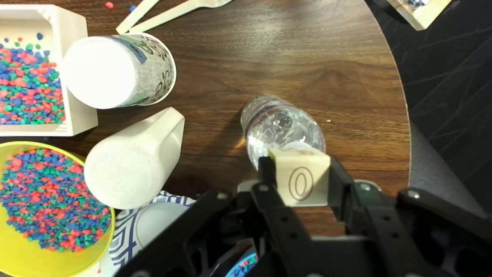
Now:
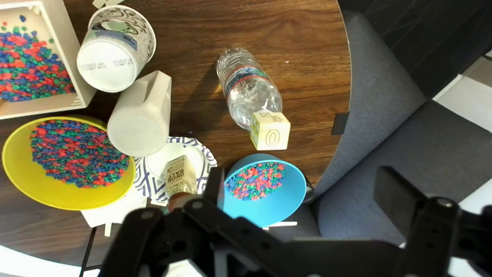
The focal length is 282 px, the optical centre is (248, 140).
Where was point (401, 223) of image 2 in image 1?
on the gripper
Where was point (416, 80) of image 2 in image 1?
[469, 193]
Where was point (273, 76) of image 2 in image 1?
hidden
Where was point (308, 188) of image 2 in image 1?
out of view
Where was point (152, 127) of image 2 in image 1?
[142, 168]
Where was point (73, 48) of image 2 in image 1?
hidden
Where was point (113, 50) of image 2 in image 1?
[110, 53]
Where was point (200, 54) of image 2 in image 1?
[224, 98]
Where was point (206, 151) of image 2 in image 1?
hidden
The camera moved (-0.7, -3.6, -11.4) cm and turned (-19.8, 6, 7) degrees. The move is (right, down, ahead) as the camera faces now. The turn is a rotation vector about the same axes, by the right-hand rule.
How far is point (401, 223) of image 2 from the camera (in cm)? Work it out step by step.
Same point in image 1: it moves with the camera, so can't triangulate
Estimated depth ≈ 13.3 cm
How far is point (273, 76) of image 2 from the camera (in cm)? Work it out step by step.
Same point in image 1: hidden, so can't triangulate
Estimated depth ≈ 48.5 cm
